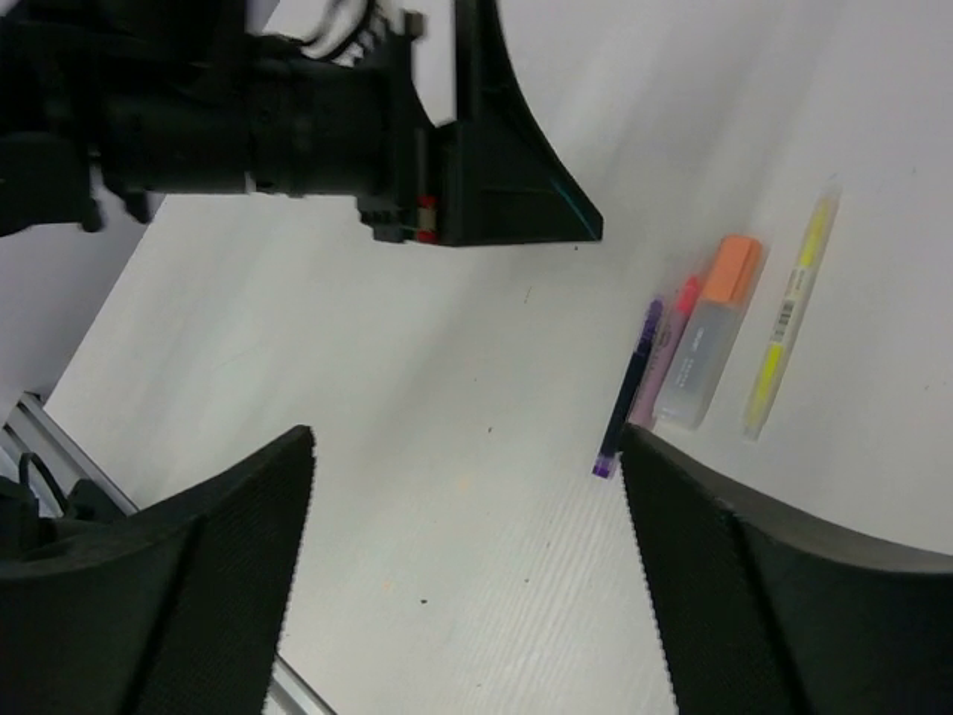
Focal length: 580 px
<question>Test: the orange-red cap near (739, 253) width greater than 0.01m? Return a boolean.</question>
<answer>True</answer>
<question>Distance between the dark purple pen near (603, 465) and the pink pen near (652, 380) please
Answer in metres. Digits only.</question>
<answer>0.057</answer>
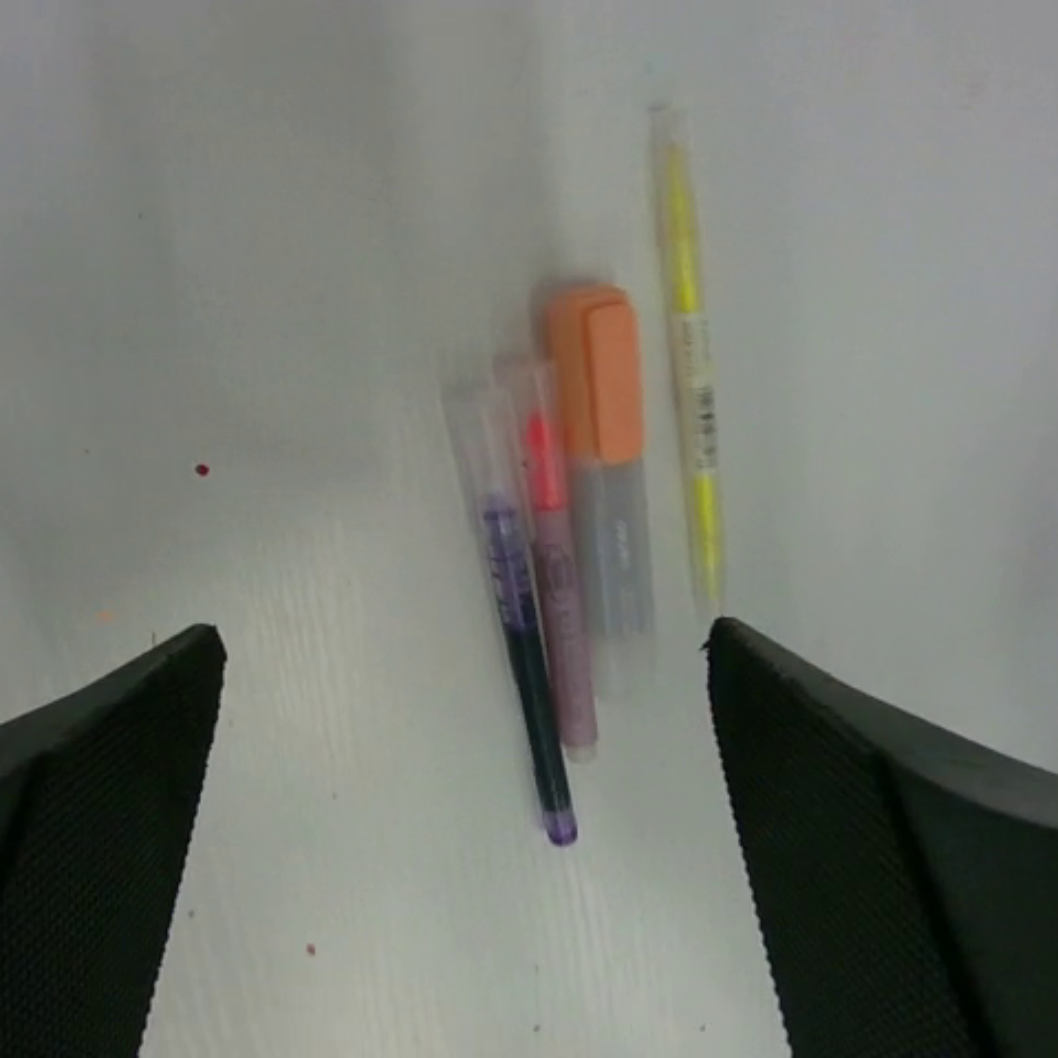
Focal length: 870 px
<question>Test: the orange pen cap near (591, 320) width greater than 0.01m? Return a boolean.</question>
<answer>True</answer>
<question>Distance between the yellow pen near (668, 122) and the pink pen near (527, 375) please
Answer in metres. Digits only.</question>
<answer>0.080</answer>
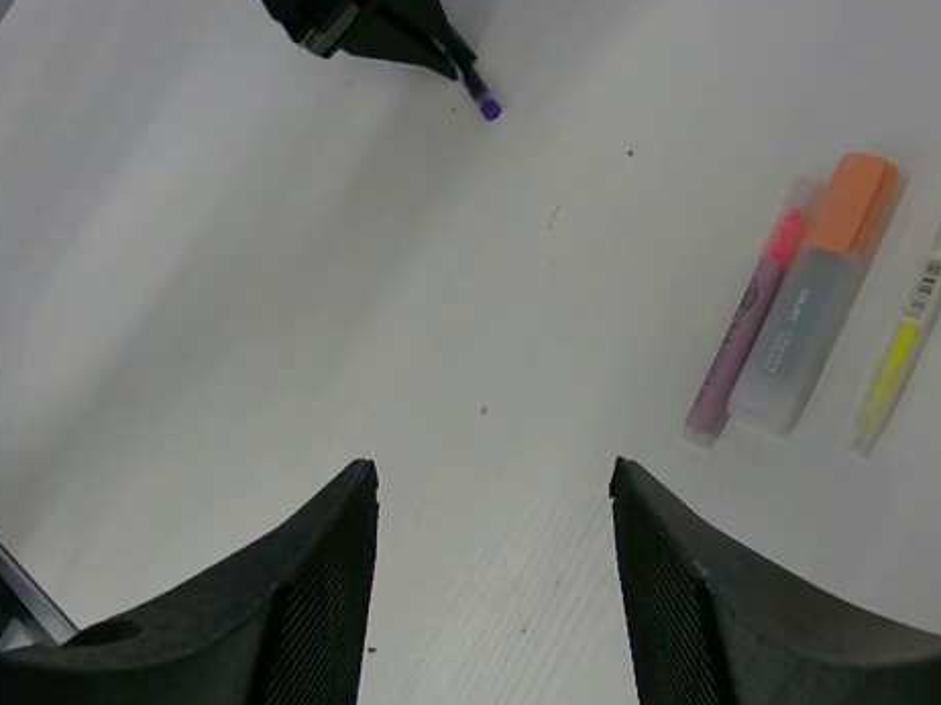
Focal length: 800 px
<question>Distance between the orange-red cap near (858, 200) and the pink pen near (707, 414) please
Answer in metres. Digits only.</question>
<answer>0.101</answer>
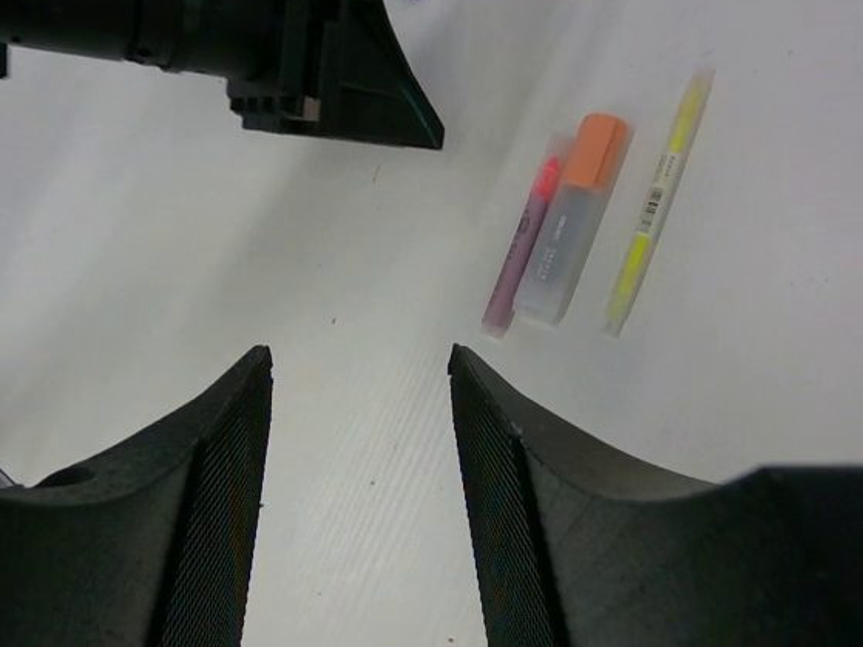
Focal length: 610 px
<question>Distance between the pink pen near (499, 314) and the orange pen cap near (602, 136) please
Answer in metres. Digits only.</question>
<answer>0.108</answer>
